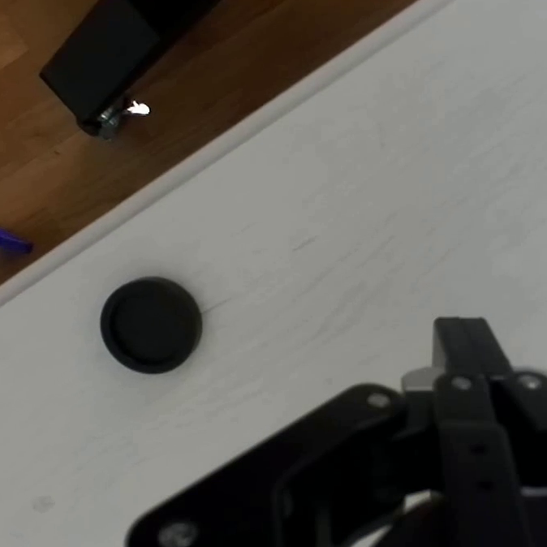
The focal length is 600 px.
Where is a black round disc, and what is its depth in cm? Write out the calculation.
Pixel: (149, 314)
Opposite edges: (101, 325), (201, 325)
Size in the image = 201 − 101 = 100 px
Actual size ≈ 3.2 cm
Depth = focal length × actual size / size in the image = 600 × 3.2 / 100 = 19.2 cm
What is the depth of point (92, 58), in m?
0.686
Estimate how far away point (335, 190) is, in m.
0.183
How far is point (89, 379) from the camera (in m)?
0.199
